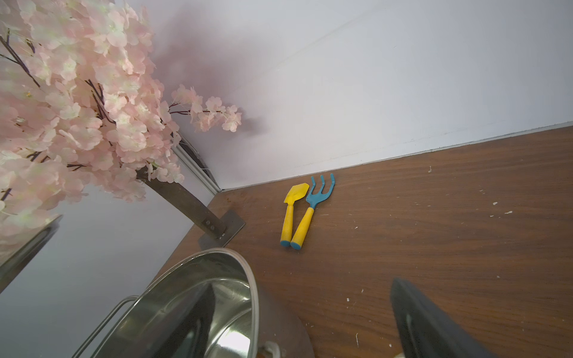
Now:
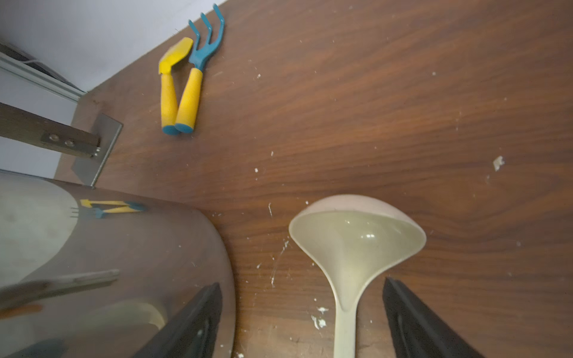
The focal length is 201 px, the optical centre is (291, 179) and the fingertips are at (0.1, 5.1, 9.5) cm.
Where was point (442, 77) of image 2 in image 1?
[505, 282]
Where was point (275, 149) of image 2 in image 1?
[365, 288]
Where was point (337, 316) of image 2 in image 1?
out of view
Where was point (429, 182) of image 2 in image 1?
out of view
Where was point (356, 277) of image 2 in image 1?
out of view
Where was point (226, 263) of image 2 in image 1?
out of view
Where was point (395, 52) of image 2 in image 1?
[465, 249]
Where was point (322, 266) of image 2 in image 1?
out of view
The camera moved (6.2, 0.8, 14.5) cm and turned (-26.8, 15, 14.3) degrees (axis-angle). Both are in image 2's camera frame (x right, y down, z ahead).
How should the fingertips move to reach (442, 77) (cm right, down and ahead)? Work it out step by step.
Same point in image 1: (505, 282)
Lens distortion: small, but non-square pixels can throw off triangulation
Depth by eye ≈ 17.8 cm
Right of the camera ≈ 13.4 cm
Down from the camera ≈ -8.5 cm
Offset = (right, down, depth) − fingertips = (13.4, -8.5, 17.8) − (0.1, 5.1, 9.5) = (13.3, -13.6, 8.3) cm
Between the fingers? no
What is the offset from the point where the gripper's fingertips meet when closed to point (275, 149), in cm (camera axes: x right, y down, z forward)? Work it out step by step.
Same point in image 1: (365, 288)
Lens distortion: small
Corrected for the turn = (365, 288) rotated by (26.8, -15, -14.3) degrees = (314, 171)
Shift in x = 314 − 275 = 39 px
Pixels from centre = 314 − 291 = 23 px
Depth = (focal length × move right − pixels from centre × move ahead) / shift = (201 × 6.2 − 23 × 14.5) / 39 = (1246.2 − 333.5) / 39 = 912.7 / 39 = 23.4 cm
Right of the camera ≈ -2.0 cm
Down from the camera ≈ -3.3 cm
Offset = (right, down, depth) − fingertips = (-2.0, -3.3, 23.4) − (0.1, 5.1, 9.5) = (-2.1, -8.4, 13.9) cm
Between the fingers? no
